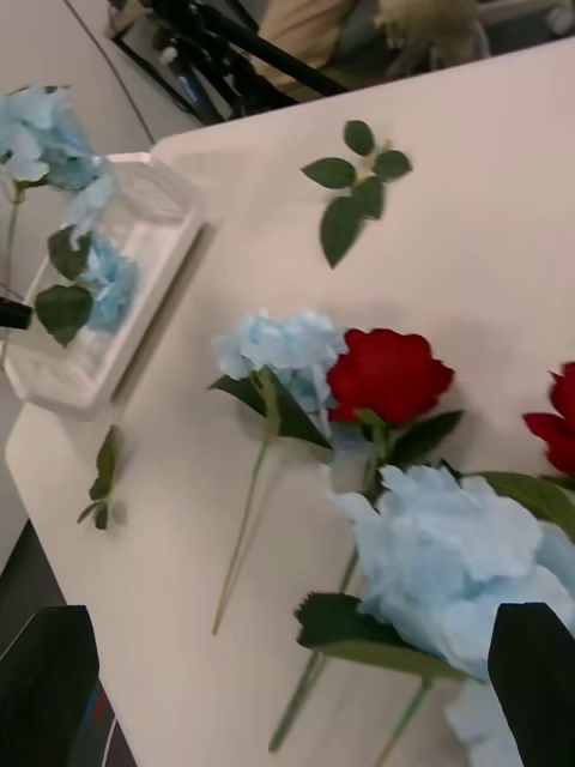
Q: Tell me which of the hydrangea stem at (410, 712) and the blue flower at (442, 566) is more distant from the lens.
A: hydrangea stem
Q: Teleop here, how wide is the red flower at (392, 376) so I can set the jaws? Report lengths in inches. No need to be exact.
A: 3
